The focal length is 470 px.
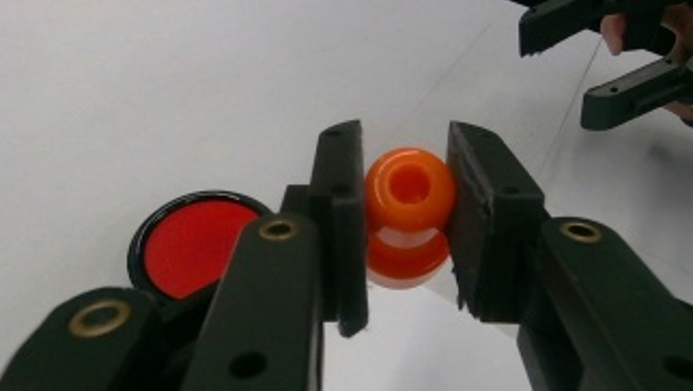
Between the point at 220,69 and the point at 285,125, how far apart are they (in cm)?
6.9

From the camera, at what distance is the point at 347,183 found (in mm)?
85

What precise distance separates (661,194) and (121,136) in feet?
1.086

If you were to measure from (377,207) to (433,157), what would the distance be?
17 millimetres

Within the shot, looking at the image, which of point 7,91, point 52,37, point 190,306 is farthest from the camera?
point 52,37

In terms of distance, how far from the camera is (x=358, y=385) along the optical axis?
190 mm

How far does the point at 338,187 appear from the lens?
8.5 centimetres

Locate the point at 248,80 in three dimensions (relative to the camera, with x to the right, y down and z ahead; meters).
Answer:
(-0.065, -0.076, 0.316)

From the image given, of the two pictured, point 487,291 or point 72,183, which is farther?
point 72,183

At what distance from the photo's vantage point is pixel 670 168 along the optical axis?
1.007 feet

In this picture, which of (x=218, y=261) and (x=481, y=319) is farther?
(x=218, y=261)

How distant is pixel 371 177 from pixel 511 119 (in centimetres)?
25.0

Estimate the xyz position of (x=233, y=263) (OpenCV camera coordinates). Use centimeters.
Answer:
(-1.7, 1.0, 7.0)

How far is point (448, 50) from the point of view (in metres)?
0.372

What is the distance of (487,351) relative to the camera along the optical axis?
8.09 inches

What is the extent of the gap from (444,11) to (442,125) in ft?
0.523

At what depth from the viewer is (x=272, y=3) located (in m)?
0.386

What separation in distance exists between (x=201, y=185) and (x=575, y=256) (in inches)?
8.43

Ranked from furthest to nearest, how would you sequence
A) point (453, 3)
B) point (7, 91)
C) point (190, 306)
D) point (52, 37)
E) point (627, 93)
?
point (453, 3) → point (52, 37) → point (7, 91) → point (627, 93) → point (190, 306)

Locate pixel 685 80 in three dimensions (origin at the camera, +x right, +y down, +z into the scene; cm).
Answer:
(14.6, -5.0, 19.2)

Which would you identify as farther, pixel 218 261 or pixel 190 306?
pixel 218 261

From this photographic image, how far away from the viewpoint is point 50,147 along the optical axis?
0.257 meters

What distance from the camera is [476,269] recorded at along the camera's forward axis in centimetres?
8.6
